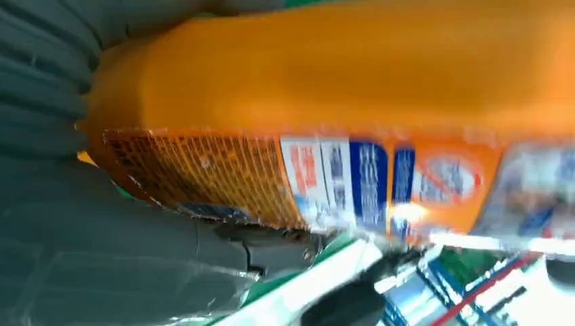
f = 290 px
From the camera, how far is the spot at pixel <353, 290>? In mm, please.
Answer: ~961 mm.
